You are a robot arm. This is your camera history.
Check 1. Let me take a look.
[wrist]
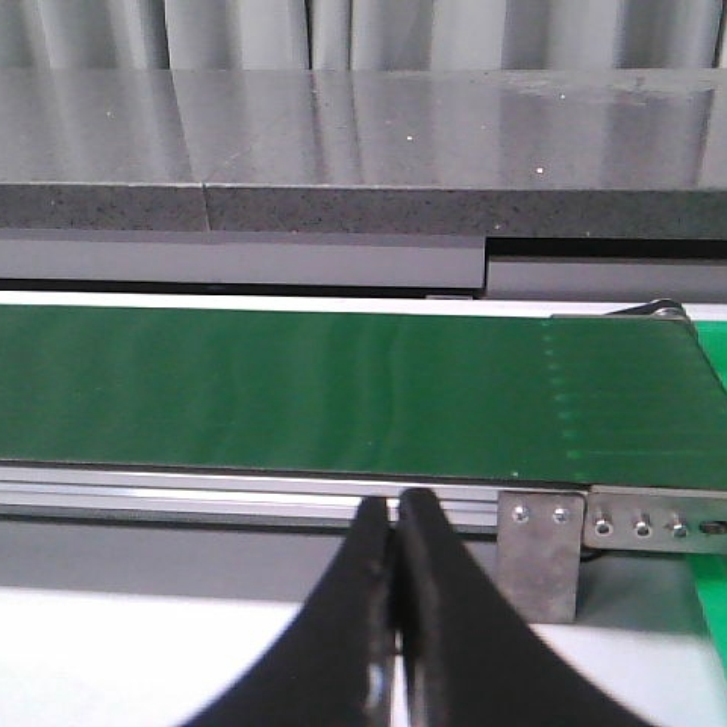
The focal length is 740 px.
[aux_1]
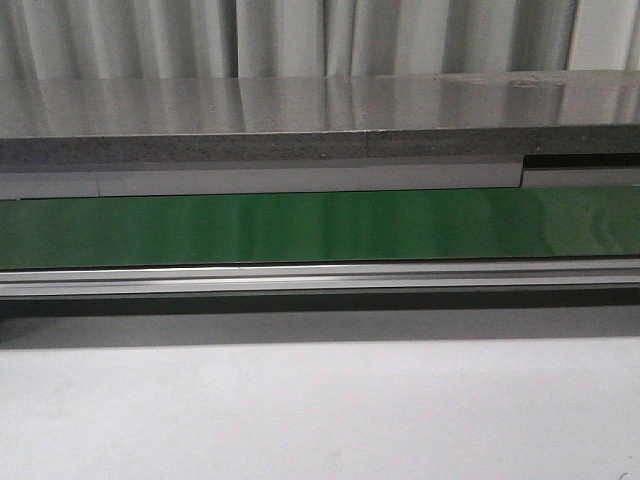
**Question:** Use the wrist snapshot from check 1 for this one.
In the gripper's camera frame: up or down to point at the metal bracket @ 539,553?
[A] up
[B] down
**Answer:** B

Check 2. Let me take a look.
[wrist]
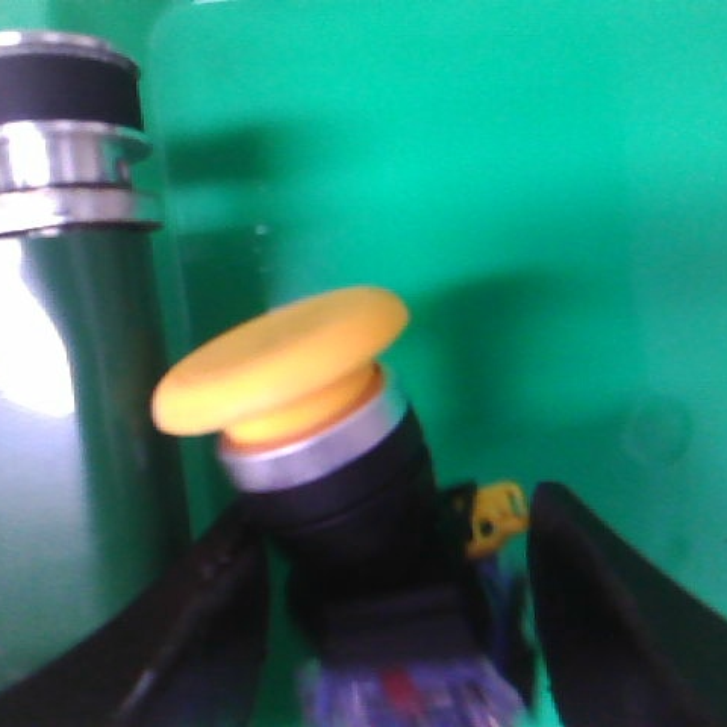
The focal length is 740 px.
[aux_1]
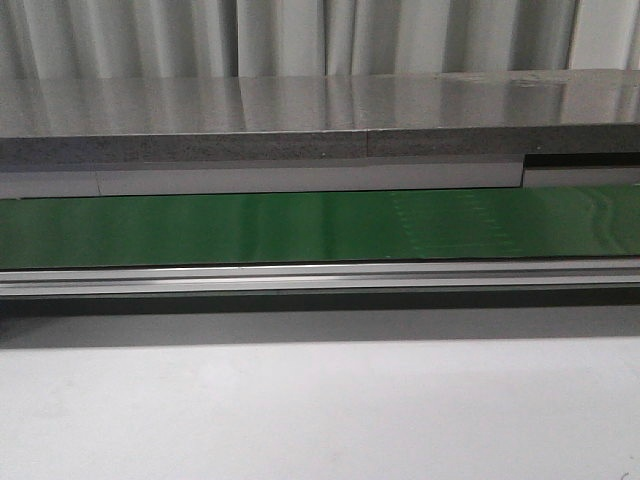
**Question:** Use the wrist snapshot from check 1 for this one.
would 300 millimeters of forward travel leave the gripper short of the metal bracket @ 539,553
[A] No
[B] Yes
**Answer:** A

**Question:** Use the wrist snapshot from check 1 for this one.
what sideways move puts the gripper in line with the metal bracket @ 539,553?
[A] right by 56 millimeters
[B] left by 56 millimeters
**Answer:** A

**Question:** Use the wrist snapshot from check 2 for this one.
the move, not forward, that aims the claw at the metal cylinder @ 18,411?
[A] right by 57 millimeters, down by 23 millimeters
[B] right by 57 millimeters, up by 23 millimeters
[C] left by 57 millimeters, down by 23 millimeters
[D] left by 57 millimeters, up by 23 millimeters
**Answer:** D

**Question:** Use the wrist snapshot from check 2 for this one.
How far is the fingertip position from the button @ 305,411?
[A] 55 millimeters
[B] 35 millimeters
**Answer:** B

